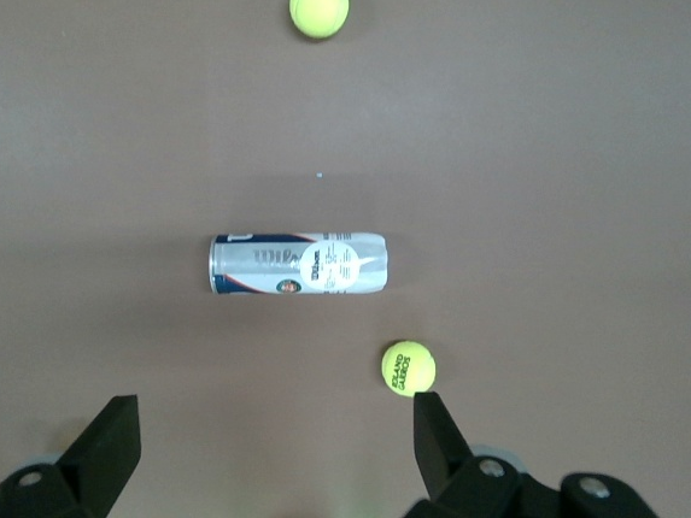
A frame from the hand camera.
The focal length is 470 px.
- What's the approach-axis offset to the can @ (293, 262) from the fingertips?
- 0.386 metres
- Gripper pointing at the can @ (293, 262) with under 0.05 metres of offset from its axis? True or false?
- True
